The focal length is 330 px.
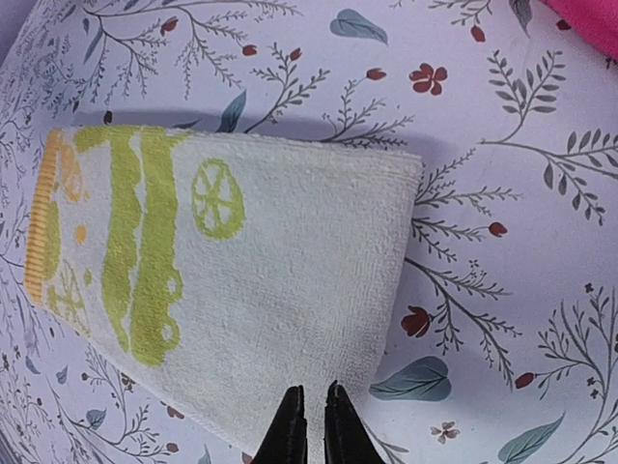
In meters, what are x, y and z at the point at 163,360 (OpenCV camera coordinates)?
(-0.068, 0.060, 0.135)

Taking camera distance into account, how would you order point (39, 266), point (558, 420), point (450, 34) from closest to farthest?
point (558, 420), point (450, 34), point (39, 266)

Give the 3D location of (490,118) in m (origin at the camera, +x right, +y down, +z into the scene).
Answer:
(0.073, -0.045, 0.116)

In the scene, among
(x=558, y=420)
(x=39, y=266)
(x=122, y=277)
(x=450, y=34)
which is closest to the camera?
(x=558, y=420)

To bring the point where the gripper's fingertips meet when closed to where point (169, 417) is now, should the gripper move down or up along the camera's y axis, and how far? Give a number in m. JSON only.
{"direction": "down", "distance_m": 0.048}

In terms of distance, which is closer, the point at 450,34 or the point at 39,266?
the point at 450,34

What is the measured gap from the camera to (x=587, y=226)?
0.325 feet

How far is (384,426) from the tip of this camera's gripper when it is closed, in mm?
46

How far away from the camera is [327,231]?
0.117 m

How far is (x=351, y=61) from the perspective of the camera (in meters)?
0.136

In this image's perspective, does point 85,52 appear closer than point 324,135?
No

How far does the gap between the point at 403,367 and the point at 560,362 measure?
0.217 feet

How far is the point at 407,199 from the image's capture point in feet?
0.353

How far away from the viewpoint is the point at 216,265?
13.2cm

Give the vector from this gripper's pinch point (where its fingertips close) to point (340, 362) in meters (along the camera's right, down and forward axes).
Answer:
(0.010, -0.004, 0.020)

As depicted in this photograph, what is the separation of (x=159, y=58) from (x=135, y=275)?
13.6cm

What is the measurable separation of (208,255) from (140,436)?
0.421 feet

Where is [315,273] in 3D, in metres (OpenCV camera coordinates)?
(0.002, 0.016, 0.119)

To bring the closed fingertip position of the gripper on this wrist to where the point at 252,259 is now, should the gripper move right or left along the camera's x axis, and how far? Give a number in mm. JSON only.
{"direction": "left", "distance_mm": 24}

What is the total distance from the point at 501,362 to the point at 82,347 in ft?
0.774

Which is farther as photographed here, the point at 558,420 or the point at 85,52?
the point at 85,52

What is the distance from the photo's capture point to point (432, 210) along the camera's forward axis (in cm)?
12.0

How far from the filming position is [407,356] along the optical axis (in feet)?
0.383

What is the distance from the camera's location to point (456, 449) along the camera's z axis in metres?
0.105

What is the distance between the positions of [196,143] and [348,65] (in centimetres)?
7.6

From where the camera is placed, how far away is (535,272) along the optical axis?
0.105 meters

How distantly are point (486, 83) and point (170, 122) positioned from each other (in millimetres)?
159
